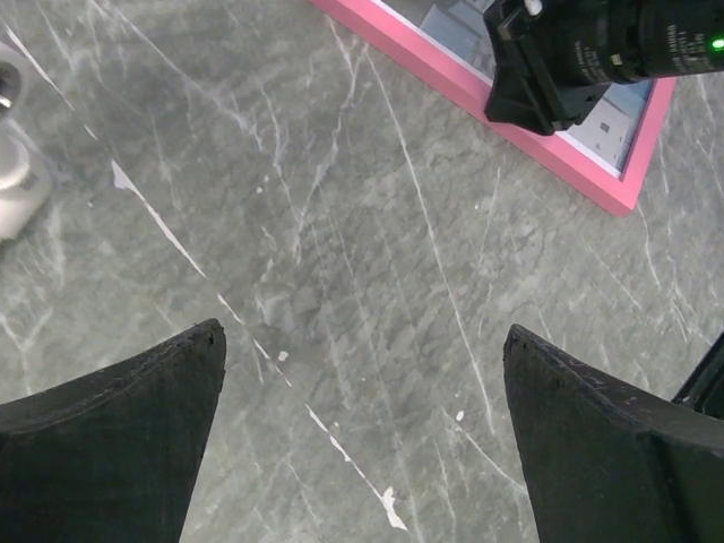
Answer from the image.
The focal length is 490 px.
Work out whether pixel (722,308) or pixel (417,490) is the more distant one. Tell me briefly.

pixel (722,308)

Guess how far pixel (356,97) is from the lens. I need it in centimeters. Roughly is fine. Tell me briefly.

Maybe 40 cm.

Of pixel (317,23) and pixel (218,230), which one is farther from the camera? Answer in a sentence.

Pixel (317,23) is more distant.

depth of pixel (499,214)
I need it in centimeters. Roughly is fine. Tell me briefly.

42 cm or so.

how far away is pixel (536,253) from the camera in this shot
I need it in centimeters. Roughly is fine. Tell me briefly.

42 cm from the camera.

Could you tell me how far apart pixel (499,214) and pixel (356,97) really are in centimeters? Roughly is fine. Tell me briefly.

Approximately 15 cm.

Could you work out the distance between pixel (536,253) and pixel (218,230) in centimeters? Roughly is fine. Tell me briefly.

roughly 26 cm

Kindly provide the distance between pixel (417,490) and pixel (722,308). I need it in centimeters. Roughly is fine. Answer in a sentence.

I get 37 cm.

